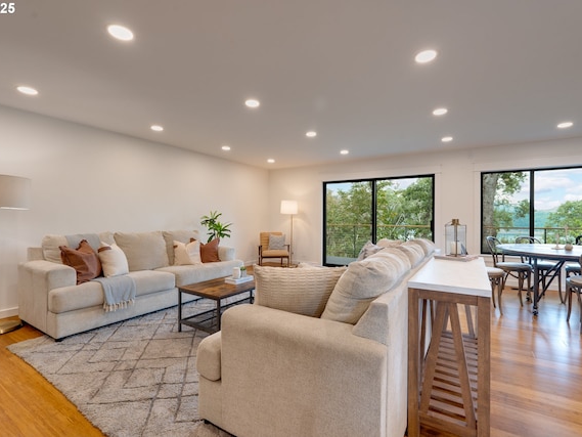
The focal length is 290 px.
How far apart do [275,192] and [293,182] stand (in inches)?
21.4

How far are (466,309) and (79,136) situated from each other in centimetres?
485

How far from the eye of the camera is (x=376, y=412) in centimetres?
117

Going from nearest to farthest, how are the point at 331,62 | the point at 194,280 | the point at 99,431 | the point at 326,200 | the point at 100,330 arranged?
the point at 99,431, the point at 331,62, the point at 100,330, the point at 194,280, the point at 326,200

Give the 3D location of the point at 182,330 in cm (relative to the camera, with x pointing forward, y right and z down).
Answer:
(304, -112, 115)

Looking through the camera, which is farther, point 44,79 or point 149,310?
point 149,310

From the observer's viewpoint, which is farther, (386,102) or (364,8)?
(386,102)

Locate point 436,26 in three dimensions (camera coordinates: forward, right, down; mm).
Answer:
(1848, 925, -1223)

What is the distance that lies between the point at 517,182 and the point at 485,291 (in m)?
4.66

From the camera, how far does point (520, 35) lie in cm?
193

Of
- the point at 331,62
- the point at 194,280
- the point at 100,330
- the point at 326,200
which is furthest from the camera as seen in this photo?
the point at 326,200

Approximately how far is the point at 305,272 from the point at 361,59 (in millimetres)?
1724

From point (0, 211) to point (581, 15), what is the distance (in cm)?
537

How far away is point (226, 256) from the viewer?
15.1 ft

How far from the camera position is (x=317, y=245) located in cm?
678

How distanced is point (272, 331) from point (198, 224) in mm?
4530

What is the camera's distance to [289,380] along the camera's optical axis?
4.40 ft

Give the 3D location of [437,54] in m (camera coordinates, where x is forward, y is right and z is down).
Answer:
(2.18, 1.10, -1.23)

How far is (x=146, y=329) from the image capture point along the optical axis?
305 centimetres

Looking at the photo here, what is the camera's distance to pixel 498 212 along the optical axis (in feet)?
16.5

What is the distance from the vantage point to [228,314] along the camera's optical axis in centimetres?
156

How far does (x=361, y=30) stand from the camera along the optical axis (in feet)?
6.26

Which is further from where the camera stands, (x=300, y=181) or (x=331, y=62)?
(x=300, y=181)
